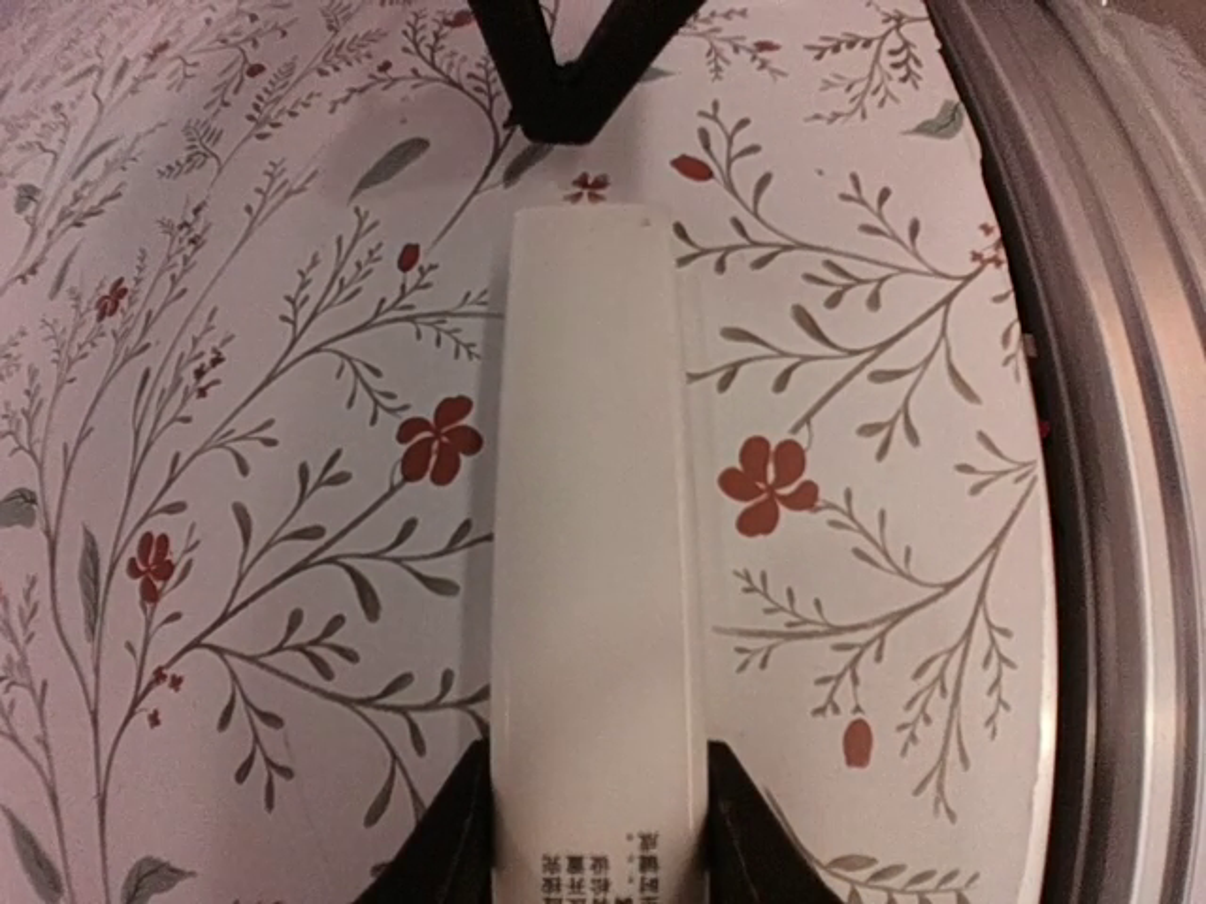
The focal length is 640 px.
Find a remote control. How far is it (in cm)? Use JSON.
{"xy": [594, 528], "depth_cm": 8.9}
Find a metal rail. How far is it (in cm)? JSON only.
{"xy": [1103, 471], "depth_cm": 11.0}
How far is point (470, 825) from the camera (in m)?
0.070
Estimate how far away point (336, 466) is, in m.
0.122
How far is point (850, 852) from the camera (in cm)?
8.8
